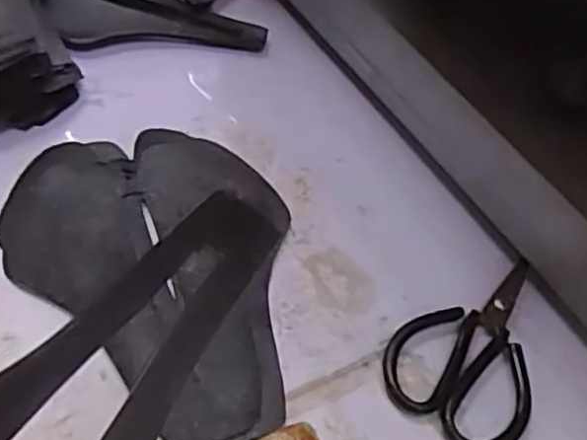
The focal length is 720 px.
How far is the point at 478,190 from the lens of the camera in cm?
60.3

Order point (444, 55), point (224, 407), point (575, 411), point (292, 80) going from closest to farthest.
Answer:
point (224, 407)
point (575, 411)
point (444, 55)
point (292, 80)

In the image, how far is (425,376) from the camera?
1.669 ft

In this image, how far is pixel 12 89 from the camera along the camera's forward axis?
55.8cm

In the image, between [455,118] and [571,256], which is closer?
[571,256]

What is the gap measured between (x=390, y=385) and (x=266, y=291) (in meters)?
0.108

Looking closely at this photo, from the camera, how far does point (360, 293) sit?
1.776 feet

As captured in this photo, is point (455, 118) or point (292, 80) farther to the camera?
point (292, 80)

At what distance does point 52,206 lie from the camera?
52.9 centimetres

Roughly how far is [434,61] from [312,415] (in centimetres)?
31.3

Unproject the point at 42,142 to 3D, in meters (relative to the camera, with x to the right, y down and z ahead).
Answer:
(-0.205, -0.063, 0.576)

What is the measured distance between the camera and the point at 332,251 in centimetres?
56.5

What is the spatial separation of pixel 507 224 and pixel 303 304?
0.181 m

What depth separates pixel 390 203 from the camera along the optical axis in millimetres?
601

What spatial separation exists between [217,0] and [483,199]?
1.094ft

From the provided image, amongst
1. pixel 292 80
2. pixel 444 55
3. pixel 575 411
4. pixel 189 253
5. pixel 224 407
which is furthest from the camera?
pixel 292 80

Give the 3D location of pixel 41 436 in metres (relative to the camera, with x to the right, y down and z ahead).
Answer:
(-0.149, 0.128, 0.424)

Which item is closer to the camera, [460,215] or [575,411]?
[575,411]

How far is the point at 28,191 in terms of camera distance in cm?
53.5

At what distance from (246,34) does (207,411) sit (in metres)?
0.393

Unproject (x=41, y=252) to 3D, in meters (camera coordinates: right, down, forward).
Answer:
(-0.179, 0.023, 0.503)

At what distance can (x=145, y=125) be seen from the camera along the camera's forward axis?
2.005 feet

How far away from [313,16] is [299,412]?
0.400m
